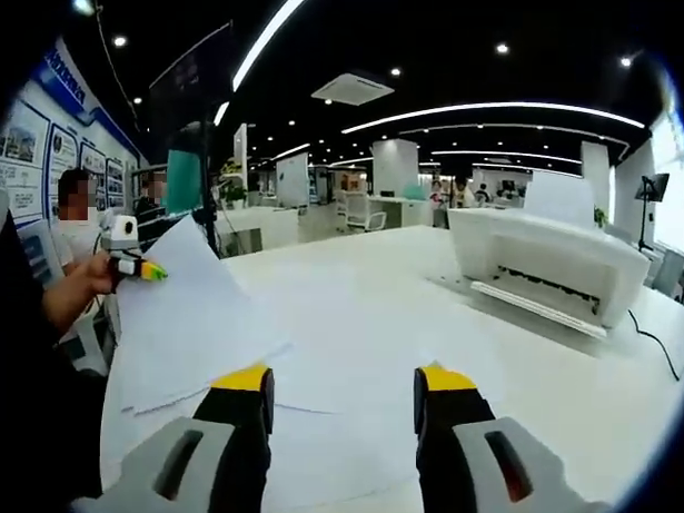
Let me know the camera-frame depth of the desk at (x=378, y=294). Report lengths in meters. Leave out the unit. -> 0.403
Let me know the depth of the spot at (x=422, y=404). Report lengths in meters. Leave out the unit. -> 0.079
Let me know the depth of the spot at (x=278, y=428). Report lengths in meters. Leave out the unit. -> 0.148
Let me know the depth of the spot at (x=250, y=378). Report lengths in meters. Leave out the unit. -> 0.087
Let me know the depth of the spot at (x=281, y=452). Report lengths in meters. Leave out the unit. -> 0.126
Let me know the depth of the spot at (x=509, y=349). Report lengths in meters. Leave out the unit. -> 0.221
